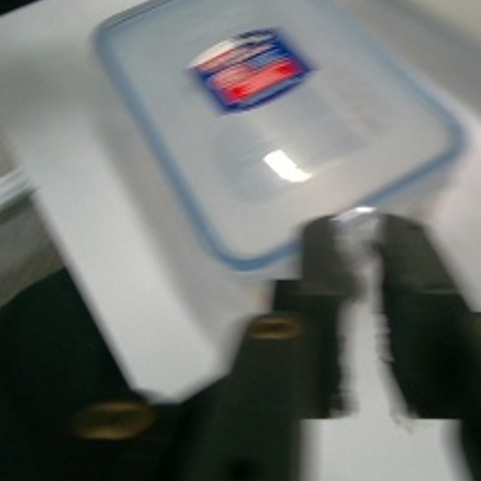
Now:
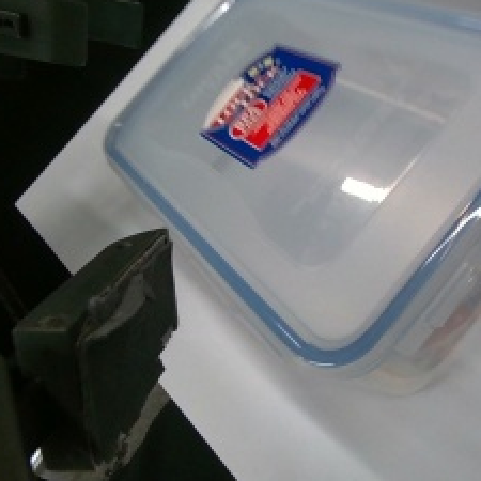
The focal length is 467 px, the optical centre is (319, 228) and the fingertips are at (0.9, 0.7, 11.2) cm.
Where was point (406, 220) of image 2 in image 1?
[315, 197]
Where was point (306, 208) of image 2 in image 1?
[251, 161]
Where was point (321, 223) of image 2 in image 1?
[258, 176]
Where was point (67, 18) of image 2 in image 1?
out of view
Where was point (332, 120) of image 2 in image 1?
[294, 106]
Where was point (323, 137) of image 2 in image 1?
[284, 116]
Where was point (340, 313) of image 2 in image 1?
[249, 238]
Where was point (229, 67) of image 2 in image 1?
[231, 26]
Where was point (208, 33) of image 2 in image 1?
out of view
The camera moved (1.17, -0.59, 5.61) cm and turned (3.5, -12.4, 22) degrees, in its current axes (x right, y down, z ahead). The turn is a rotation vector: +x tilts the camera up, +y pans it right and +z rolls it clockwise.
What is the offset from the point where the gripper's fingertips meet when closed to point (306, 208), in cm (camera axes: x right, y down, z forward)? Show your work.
Same point in image 1: (251, 161)
Lens distortion: small
Without the rotation = (251, 161) rotated by (-3.5, 12.4, -22) degrees = (336, 201)
Parallax in x = 336 − 306 = 30 px
Pixels from centre = 336 − 319 = 17 px
Depth = (focal length × move right − pixels from centre × move ahead) / parallax = (467 × 1.17 − 17 × 5.61) / 30 = (546.39 − 95.37) / 30 = 451.02 / 30 = 15.0 cm
Right of the camera = (x − centre x) × depth / focal length = (306 − 319) × 15.0 / 467 = -0.4 cm
Down from the camera = (y − centre y) × depth / focal length = (208 − 228) × 15.0 / 467 = -0.6 cm
Offset = (right, down, depth) − fingertips = (-0.4, -0.6, 15.0) − (0.9, 0.7, 11.2) = (-1.3, -1.3, 3.8) cm
Between the fingers? no
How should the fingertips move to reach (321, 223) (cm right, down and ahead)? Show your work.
Same point in image 1: (258, 176)
Lens distortion: small
Without the rotation = (258, 176) rotated by (-3.5, 12.4, -22) degrees = (348, 212)
Parallax in x = 348 − 321 = 27 px
Pixels from centre = 348 − 319 = 29 px
Depth = (focal length × move right − pixels from centre × move ahead) / parallax = (467 × 1.17 − 29 × 5.61) / 27 = (546.39 − 162.69) / 27 = 383.7 / 27 = 14.2 cm
Right of the camera = (x − centre x) × depth / focal length = (321 − 319) × 14.2 / 467 = 0.1 cm
Down from the camera = (y − centre y) × depth / focal length = (223 − 228) × 14.2 / 467 = -0.2 cm
Offset = (right, down, depth) − fingertips = (0.1, -0.2, 14.2) − (0.9, 0.7, 11.2) = (-0.8, -0.9, 3.0) cm
Between the fingers? no
